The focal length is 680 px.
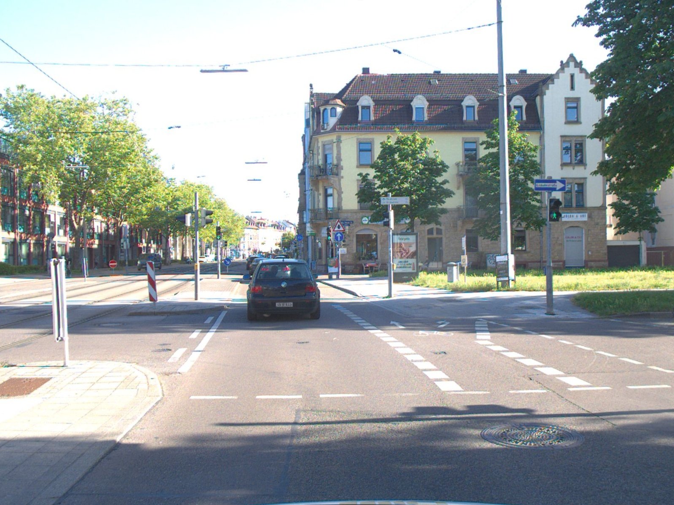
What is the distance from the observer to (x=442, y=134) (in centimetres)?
5700

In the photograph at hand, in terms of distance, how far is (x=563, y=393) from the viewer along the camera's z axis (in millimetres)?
7336

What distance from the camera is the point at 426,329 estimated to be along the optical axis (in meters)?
13.6

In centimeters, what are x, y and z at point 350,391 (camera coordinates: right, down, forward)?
(15, 148, 761)

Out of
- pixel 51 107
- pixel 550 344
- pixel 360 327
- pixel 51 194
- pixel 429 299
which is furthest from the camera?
pixel 51 107

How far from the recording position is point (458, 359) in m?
9.73

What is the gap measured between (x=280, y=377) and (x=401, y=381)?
150cm

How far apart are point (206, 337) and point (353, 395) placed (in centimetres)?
614

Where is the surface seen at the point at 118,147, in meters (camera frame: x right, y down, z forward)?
(-20.19, -9.20, 63.39)

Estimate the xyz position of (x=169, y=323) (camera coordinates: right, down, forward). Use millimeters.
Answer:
(-3822, 1559, 15686)

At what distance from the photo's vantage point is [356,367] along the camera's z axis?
9.20m

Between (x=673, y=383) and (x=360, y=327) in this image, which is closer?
(x=673, y=383)

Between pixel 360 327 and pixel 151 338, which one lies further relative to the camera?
pixel 360 327

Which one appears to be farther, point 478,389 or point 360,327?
point 360,327

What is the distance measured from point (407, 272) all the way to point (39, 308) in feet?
56.5

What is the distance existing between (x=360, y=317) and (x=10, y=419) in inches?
431

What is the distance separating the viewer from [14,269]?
66.1m

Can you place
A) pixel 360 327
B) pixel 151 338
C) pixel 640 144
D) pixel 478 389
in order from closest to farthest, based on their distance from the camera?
pixel 478 389 < pixel 151 338 < pixel 360 327 < pixel 640 144

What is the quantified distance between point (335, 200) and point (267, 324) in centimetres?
4229

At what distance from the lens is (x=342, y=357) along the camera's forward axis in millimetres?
10178

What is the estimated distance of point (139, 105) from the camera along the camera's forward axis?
69.9m

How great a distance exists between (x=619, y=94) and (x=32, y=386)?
631 inches

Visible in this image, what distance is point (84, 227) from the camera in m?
75.2
